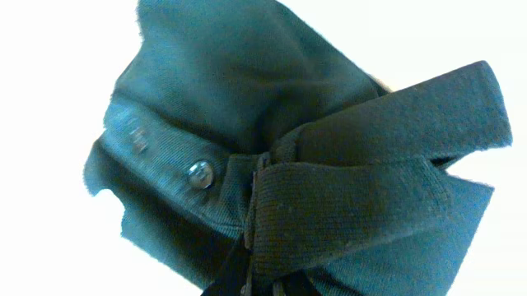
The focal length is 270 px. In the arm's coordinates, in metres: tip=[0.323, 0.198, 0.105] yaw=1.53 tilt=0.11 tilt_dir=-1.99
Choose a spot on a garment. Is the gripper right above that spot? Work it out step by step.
Garment: pixel (290, 117)
Where the gripper would land: (277, 137)
Offset right in the image ≈ 0.008 m
Offset up in the image ≈ 0.023 m
Image right, in the arm's axes = (cos(yaw), sin(yaw)) = (cos(1.53), sin(1.53)) = (0.041, 0.999)
Image up, in the arm's axes = (-sin(yaw), cos(yaw)) = (-0.999, 0.041)
Move = offset right × image right + offset up × image up = 0.008 × (0.041, 0.999) + 0.023 × (-0.999, 0.041) = (-0.023, 0.009) m
Goal = tip + move = (0.323, 0.198) + (-0.023, 0.009) = (0.300, 0.207) m
Length of the move = √((-0.023)² + 0.009²) = 0.025 m
Lined up (within 0.02 m)? 0.025 ≥ 0.02, so no
